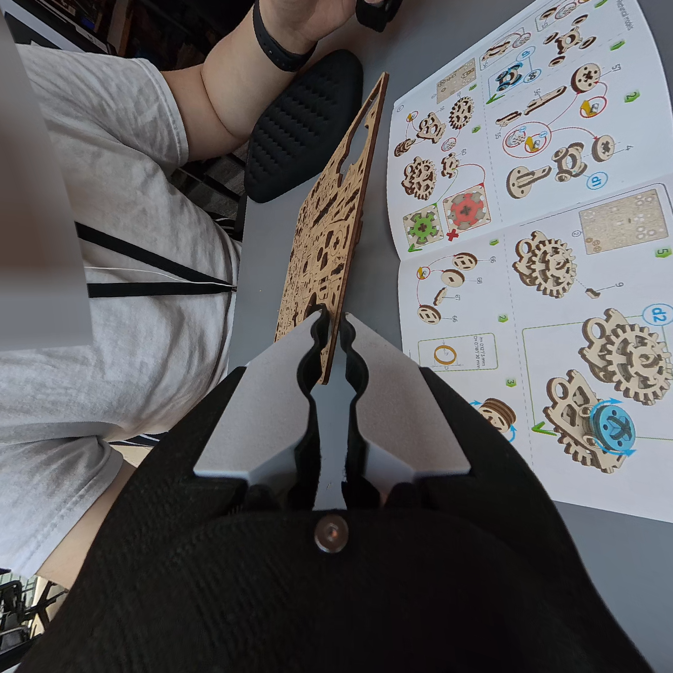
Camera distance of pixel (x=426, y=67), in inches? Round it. Roughly 9 in from the viewpoint.
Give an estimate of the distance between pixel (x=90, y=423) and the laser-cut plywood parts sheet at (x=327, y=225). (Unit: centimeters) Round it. 32 cm or so.
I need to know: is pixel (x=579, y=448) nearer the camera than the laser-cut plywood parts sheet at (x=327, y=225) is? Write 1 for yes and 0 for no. 1
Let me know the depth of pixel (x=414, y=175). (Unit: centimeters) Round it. Around 21 cm.
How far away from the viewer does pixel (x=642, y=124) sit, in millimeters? 132 mm or so.
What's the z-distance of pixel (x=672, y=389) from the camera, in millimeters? It's roughly 122 mm from the lens.
